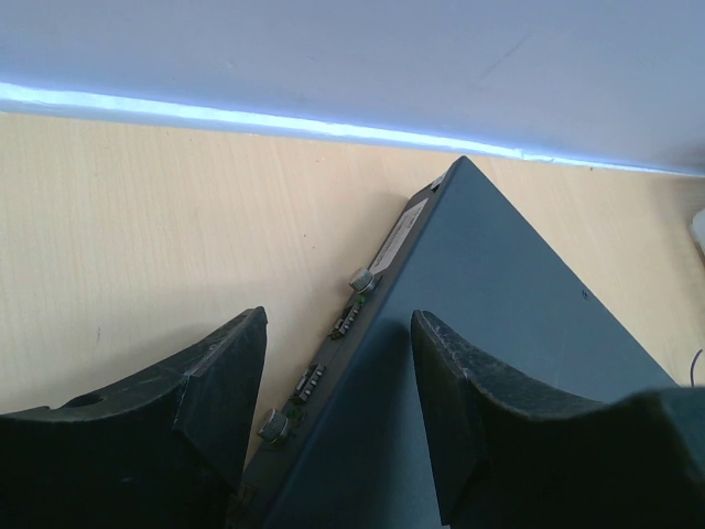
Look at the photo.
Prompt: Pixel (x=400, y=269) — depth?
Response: 0.163 m

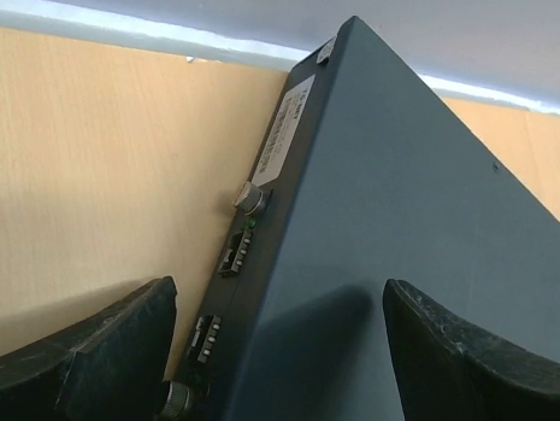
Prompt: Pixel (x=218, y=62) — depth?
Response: 0.190 m

